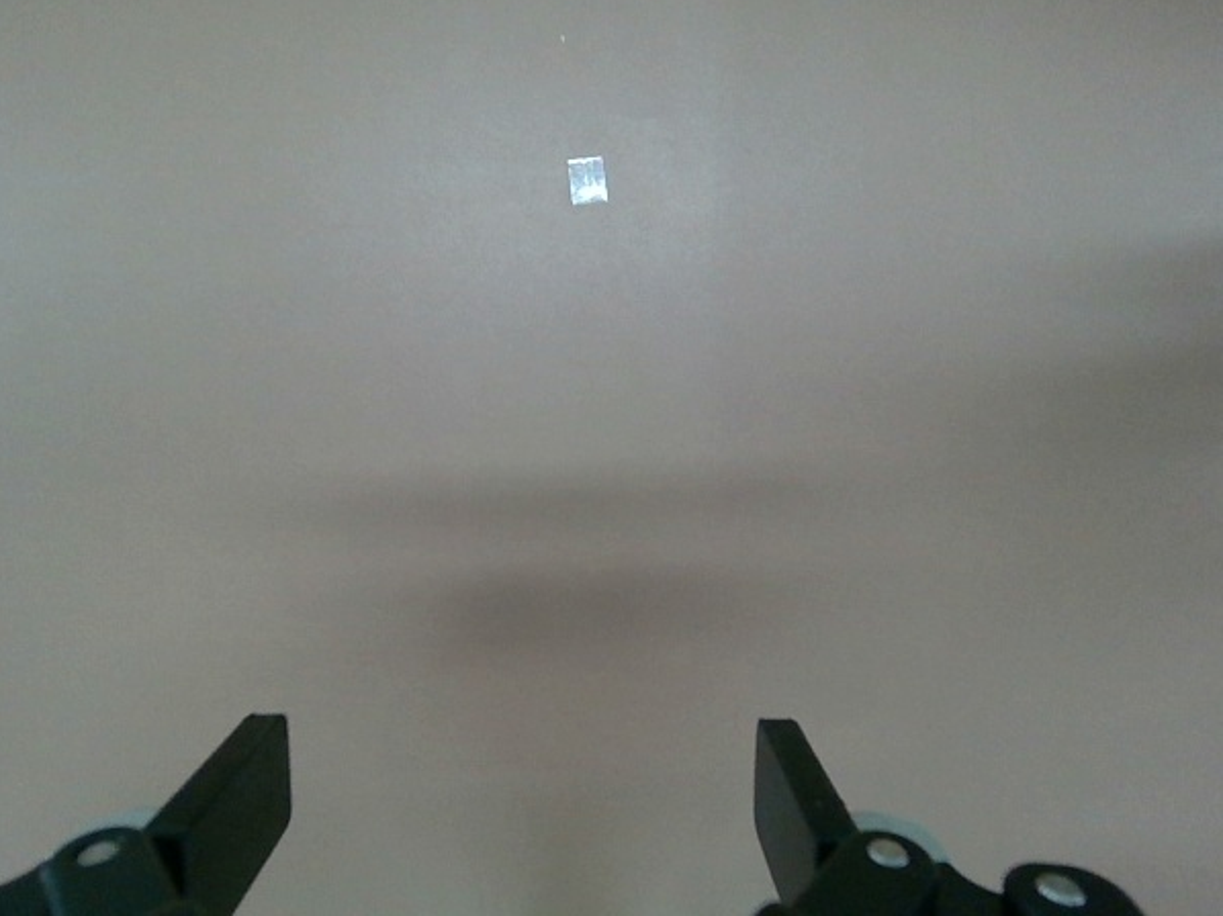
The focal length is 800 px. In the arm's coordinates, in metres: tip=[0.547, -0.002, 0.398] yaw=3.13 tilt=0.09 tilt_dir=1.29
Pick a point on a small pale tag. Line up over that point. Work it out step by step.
Small pale tag: pixel (587, 180)
Spot straight below the gripper: (573, 425)
Gap right in the picture ~ 0.012 m
Gap up in the picture ~ 0.164 m
Picture right, in the arm's axes = (cos(yaw), sin(yaw)) = (cos(3.13), sin(3.13)) = (-1.000, 0.012)
Picture up, in the arm's axes = (-sin(yaw), cos(yaw)) = (-0.012, -1.000)
Move = gap right * picture right + gap up * picture up = 0.012 * (-1.000, 0.012) + 0.164 * (-0.012, -1.000) = (-0.014, -0.164) m
New position = tip + move = (0.547, -0.002) + (-0.014, -0.164) = (0.533, -0.166) m
Length of the move = sqrt((-0.014)**2 + (-0.164)**2) = 0.165 m
Lined up already (within 0.02 m)? 0.165 >= 0.02, so no
